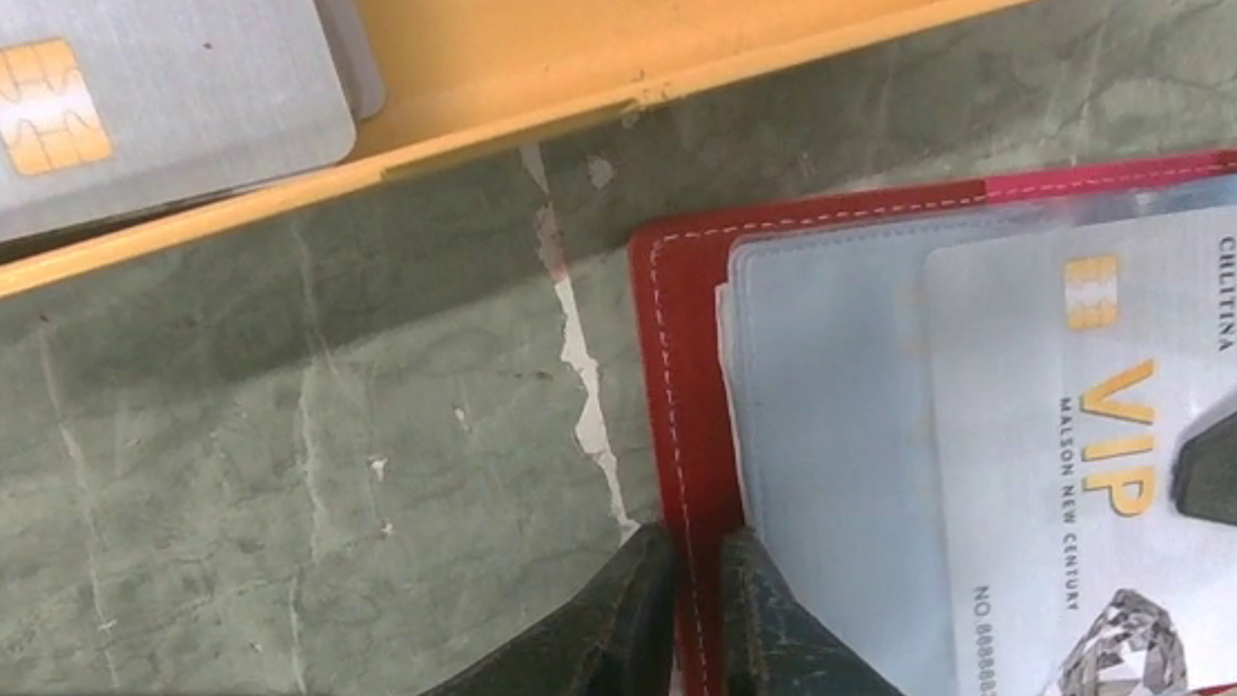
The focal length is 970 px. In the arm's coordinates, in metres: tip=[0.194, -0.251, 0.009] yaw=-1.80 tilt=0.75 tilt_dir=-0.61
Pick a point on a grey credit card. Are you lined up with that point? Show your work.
Grey credit card: at (65, 70)
Spot straight below the gripper: (687, 536)
Offset right in the picture ≈ -0.070 m
Offset up in the picture ≈ 0.062 m
Picture right, in the arm's axes = (cos(yaw), sin(yaw)) = (cos(-1.80), sin(-1.80)) = (-0.227, -0.974)
Picture up, in the arm's axes = (-sin(yaw), cos(yaw)) = (0.974, -0.227)
Move = offset right * picture right + offset up * picture up = -0.070 * (-0.227, -0.974) + 0.062 * (0.974, -0.227) = (0.076, 0.054) m
Goal = tip + move = (0.194, -0.251) + (0.076, 0.054) = (0.270, -0.197) m
Distance to move = sqrt(0.076^2 + 0.054^2) = 0.093 m
Lined up (within 0.02 m)? 0.093 >= 0.02, so no
